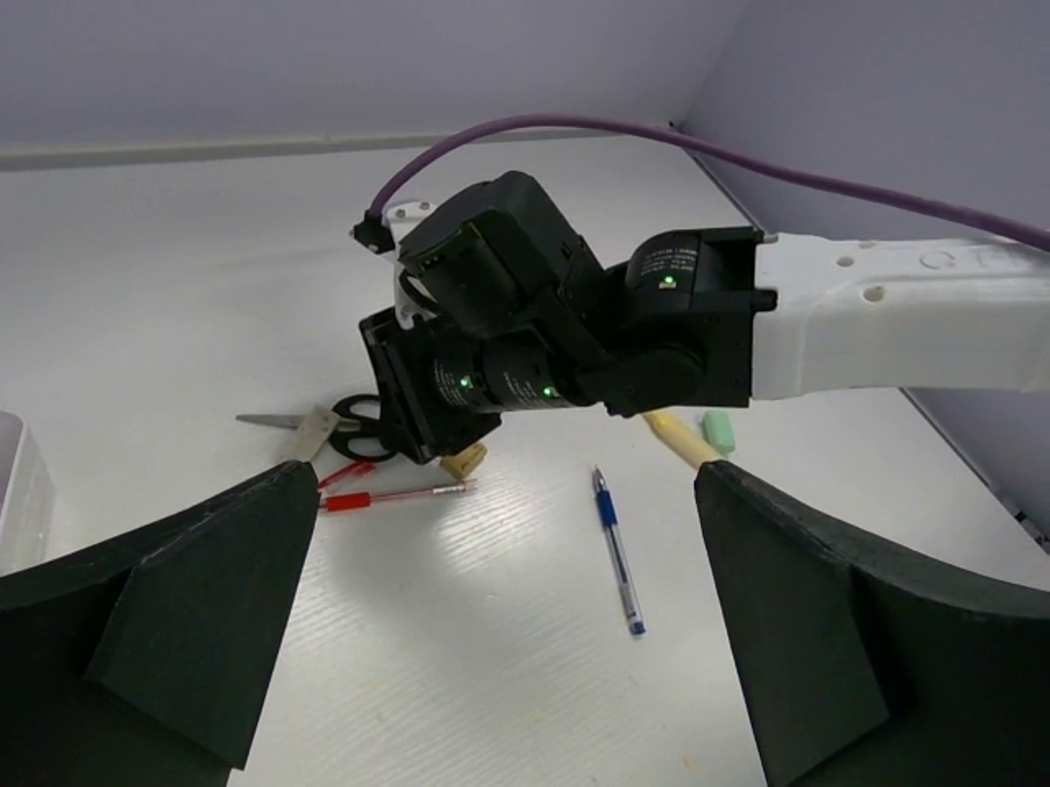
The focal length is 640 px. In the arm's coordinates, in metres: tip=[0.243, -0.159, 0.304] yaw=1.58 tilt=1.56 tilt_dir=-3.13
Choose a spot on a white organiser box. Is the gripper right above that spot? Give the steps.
White organiser box: at (27, 491)
Going straight down, the gripper lands at: (360, 731)
Gap right in the image: about -0.195 m
Gap up in the image: about 0.091 m
Image right, in the arm's axes = (cos(yaw), sin(yaw)) = (cos(1.58), sin(1.58)) = (-0.009, 1.000)
Image up, in the arm's axes = (-sin(yaw), cos(yaw)) = (-1.000, -0.009)
Move = gap right * image right + gap up * image up = -0.195 * (-0.009, 1.000) + 0.091 * (-1.000, -0.009) = (-0.089, -0.196) m
Goal = tip + move = (0.243, -0.159) + (-0.089, -0.196) = (0.154, -0.355) m
Length of the move = sqrt((-0.089)^2 + (-0.196)^2) = 0.215 m
Lined up (within 0.02 m)? 0.215 >= 0.02, so no
